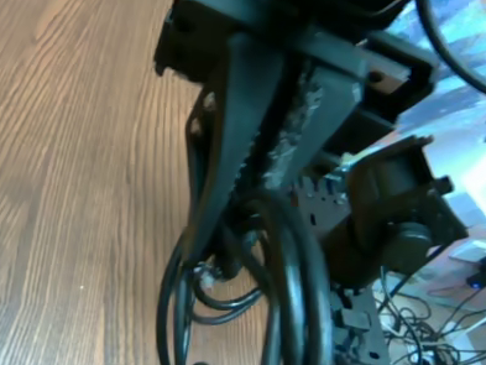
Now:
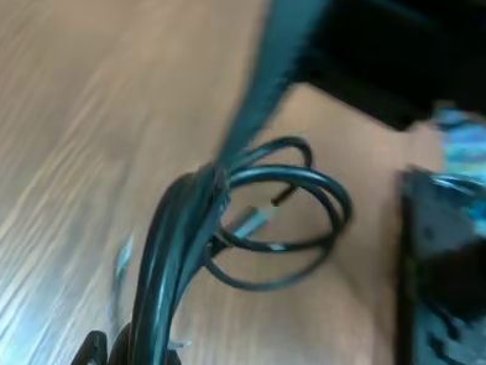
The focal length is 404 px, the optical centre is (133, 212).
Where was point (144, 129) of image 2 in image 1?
[45, 169]
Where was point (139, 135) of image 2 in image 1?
[40, 176]
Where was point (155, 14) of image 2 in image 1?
[42, 60]
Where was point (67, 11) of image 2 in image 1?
out of view
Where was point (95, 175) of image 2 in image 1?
[2, 220]
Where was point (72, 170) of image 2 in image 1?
out of view
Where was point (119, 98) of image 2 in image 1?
[17, 143]
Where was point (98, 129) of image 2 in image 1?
out of view
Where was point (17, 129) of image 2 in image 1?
out of view
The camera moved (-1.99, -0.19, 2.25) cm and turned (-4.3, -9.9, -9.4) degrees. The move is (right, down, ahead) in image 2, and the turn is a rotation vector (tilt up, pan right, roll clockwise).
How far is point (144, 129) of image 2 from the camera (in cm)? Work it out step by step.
Same point in image 1: (45, 169)
Lens distortion: small
Corrected for the turn = (45, 169) rotated by (4.3, 9.9, 9.4) degrees = (126, 131)
Disparity in x = 126 − 144 = -18 px
Pixels from centre = 126 − 133 = -7 px
Depth = (focal length × move right − pixels from centre × move ahead) / disparity = (404 × (-1.99) − (-7) × 2.25) / (-18) = (-803.96 − (-15.75)) / (-18) = -788.21 / (-18) = 43.8 cm
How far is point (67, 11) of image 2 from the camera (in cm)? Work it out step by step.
Same point in image 1: out of view, so can't triangulate
Depth ≈ 49.7 cm
